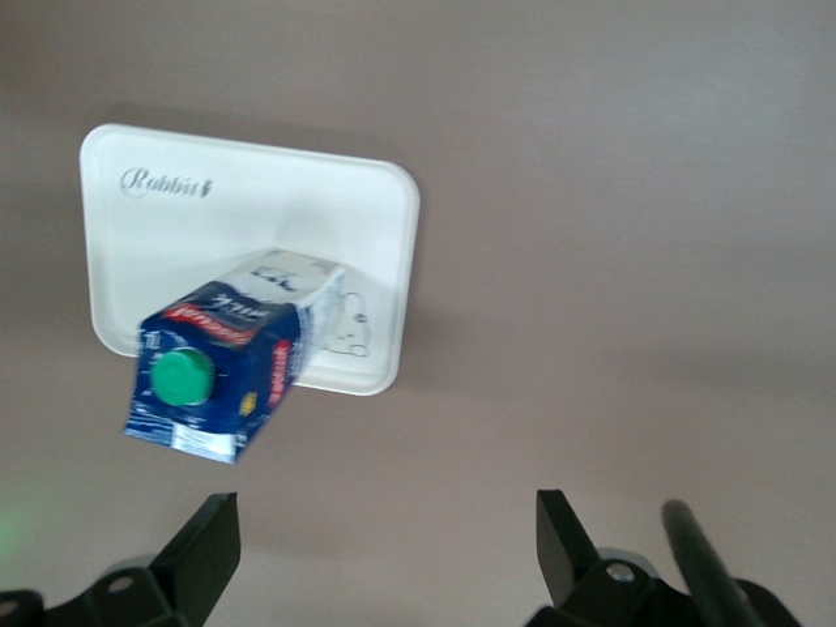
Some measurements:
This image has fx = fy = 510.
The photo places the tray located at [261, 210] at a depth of 0.45 m.
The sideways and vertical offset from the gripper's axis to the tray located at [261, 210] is 0.13 m to the left and 0.12 m up.
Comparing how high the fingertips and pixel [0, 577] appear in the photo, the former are higher.
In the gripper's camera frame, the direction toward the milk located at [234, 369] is up.
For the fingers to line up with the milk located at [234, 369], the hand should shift 0.10 m to the left.
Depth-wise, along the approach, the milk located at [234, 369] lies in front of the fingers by 0.13 m.
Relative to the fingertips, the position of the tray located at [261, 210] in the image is higher.
